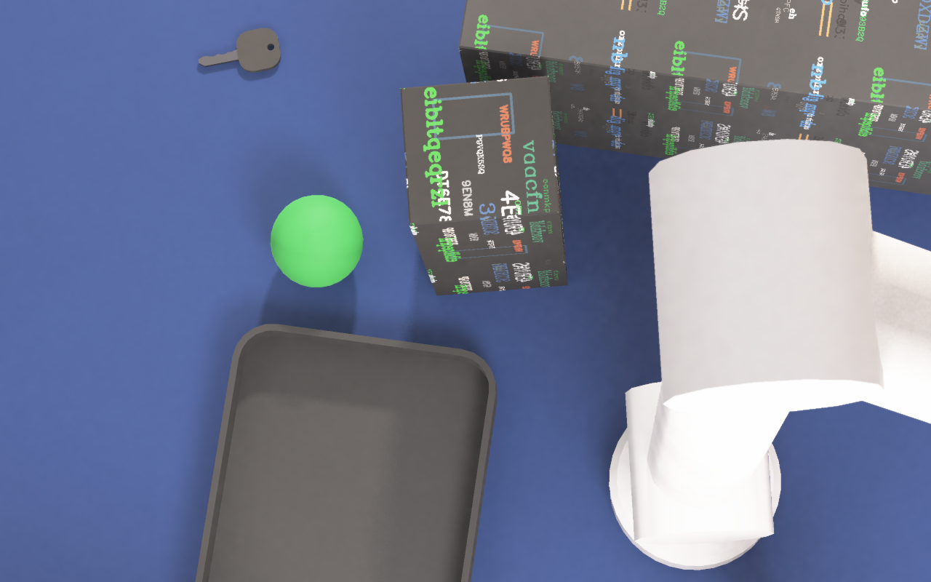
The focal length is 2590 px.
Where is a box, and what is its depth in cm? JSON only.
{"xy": [484, 185], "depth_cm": 123.3}
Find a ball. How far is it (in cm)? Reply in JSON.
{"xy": [316, 241], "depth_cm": 137.3}
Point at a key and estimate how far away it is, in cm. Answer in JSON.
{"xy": [251, 52], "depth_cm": 144.2}
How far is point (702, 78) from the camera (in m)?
1.251
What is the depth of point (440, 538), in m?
1.387
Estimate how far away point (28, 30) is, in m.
1.456
